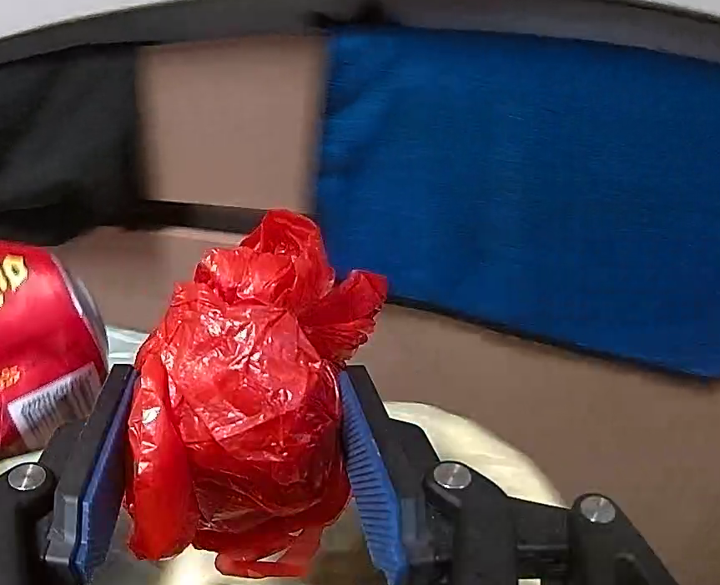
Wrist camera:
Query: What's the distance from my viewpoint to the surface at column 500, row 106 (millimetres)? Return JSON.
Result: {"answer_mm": 290}
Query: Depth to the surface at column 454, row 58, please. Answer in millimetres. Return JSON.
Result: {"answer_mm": 283}
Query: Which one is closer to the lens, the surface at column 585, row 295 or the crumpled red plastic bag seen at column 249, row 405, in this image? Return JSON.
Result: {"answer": "crumpled red plastic bag seen at column 249, row 405"}
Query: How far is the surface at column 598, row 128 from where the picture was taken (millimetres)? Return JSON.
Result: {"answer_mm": 278}
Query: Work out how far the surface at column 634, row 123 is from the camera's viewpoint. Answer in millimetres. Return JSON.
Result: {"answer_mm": 270}
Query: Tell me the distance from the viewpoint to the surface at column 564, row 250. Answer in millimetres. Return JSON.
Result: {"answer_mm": 321}
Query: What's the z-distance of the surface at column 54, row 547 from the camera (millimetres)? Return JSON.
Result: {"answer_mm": 58}
